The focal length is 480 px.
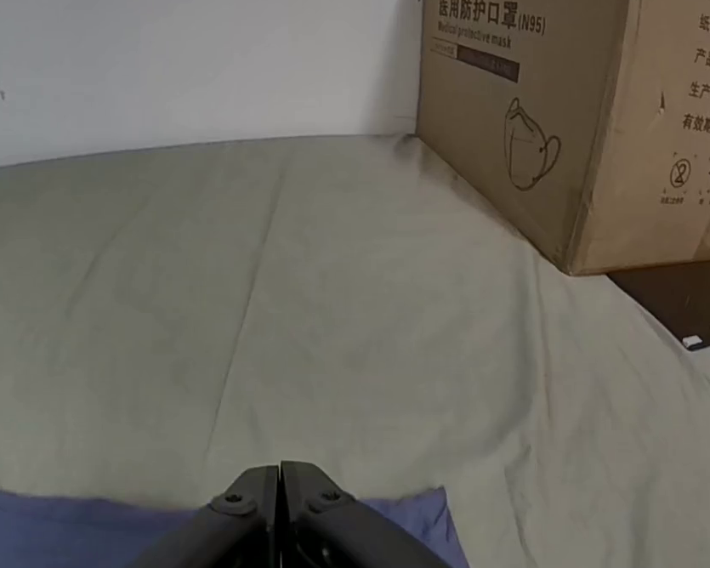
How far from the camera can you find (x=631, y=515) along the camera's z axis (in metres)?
0.304

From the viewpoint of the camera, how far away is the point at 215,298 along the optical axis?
1.635 feet

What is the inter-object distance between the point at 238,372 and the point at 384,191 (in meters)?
0.440

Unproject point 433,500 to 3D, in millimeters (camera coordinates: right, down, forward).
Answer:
(58, 152, 319)

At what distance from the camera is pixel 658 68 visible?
451 millimetres

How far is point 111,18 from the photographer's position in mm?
777

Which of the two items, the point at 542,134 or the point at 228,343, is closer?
the point at 228,343

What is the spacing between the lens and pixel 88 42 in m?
0.788

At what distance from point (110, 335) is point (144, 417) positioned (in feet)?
0.393

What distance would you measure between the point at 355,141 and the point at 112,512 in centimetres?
84.7

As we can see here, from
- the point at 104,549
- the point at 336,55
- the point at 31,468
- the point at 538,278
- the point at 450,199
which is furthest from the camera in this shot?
the point at 336,55

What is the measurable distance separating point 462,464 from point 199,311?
294mm

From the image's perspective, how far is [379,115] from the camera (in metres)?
1.043

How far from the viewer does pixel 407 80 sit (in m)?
1.014

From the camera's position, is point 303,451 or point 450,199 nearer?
point 303,451

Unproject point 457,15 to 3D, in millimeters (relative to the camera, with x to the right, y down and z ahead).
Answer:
(199, -482, 784)

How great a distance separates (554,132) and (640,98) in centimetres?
13.2

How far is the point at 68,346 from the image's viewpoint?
41.1 cm

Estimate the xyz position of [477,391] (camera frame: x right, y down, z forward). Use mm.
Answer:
(108, 93, 409)

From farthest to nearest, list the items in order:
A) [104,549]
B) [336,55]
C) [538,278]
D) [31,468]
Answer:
[336,55] > [538,278] > [31,468] > [104,549]

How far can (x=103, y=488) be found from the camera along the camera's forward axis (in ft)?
0.969

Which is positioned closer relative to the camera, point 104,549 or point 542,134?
point 104,549

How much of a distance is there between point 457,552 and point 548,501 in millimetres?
84
